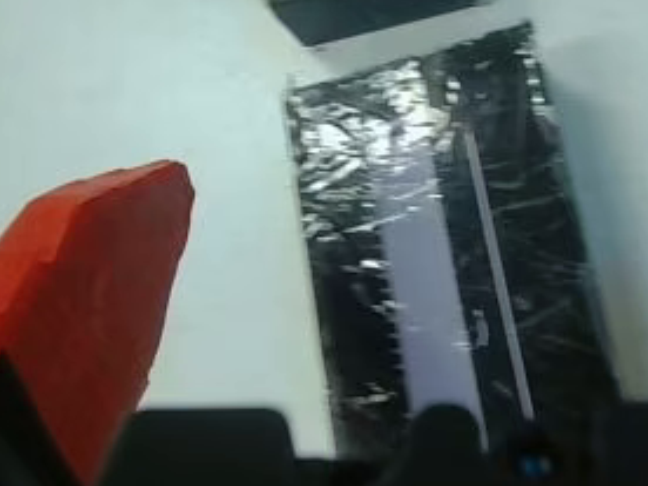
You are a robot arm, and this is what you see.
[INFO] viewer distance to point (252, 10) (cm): 19.4
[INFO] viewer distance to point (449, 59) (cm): 14.0
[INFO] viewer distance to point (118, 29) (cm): 21.1
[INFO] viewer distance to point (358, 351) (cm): 13.8
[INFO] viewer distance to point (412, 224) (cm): 13.8
